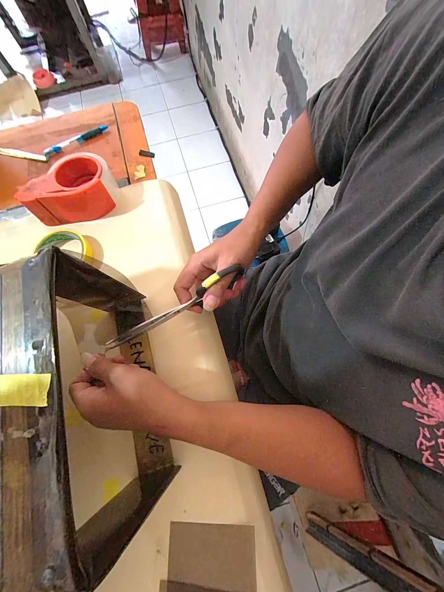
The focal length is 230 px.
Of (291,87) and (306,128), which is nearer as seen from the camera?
(306,128)

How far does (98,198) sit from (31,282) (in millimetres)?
259

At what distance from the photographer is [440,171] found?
0.158 metres

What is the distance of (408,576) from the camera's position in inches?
23.83

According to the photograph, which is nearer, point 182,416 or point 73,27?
point 182,416

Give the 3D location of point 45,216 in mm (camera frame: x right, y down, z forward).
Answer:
(-299, -135, 386)

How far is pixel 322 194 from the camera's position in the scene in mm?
645

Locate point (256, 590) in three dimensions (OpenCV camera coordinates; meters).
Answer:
(0.038, 0.324, 0.251)

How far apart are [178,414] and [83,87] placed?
2.724 m

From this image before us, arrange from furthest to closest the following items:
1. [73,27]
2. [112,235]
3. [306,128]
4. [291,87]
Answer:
1. [73,27]
2. [291,87]
3. [112,235]
4. [306,128]

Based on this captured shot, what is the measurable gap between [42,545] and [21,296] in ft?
0.512

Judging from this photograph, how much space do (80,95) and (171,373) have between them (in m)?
2.657

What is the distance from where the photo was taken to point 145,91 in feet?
6.421

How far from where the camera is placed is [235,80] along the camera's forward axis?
1.053 meters

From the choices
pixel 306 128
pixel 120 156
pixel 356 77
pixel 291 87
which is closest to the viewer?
pixel 356 77

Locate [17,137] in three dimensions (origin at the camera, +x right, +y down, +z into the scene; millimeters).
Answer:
(-443, -343, 493)

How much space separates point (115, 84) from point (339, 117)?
2465 mm

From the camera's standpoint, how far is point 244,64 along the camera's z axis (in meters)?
0.917

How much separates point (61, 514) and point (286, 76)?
964 millimetres

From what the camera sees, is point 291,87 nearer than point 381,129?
No

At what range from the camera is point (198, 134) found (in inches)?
64.62

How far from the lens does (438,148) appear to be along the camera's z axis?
16.0cm

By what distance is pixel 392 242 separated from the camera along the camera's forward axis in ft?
0.629
